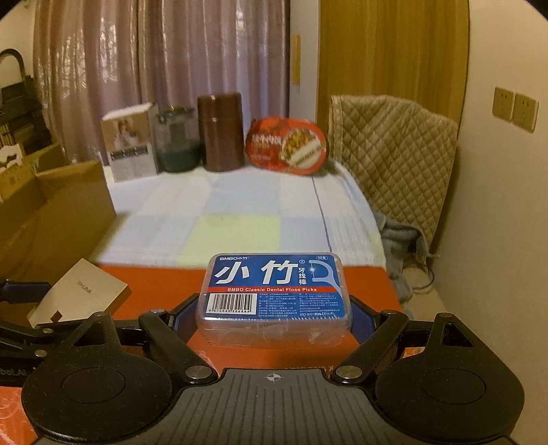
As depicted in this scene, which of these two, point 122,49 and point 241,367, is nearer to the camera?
point 241,367

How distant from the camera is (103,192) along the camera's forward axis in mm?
407

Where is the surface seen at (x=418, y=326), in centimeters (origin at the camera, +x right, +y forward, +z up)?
(5.4, 8.1, -3.4)

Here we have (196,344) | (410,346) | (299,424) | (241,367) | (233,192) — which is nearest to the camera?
(299,424)

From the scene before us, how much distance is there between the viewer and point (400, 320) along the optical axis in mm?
84

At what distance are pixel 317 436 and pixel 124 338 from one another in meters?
0.077

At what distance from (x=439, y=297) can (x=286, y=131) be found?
678 mm

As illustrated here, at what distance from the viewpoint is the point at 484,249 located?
569mm

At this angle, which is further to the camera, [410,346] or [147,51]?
[147,51]

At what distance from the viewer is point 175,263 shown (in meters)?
0.355

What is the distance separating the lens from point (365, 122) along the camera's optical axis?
0.594 m

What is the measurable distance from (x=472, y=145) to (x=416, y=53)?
0.329 m

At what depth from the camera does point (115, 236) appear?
410 millimetres

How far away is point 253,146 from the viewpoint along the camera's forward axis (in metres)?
0.610

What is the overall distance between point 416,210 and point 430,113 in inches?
12.02

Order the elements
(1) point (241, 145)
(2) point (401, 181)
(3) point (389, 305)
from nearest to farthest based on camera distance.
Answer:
(3) point (389, 305) → (1) point (241, 145) → (2) point (401, 181)

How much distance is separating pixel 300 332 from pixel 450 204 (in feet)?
2.879

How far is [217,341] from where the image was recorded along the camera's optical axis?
0.371ft

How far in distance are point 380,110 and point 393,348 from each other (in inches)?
26.56

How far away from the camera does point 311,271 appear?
0.423 ft

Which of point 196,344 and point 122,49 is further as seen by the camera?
point 122,49

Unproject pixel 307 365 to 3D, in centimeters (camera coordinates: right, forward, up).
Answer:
(3.4, 23.4, -12.9)

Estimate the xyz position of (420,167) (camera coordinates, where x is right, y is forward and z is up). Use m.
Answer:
(0.429, 0.645, 0.204)
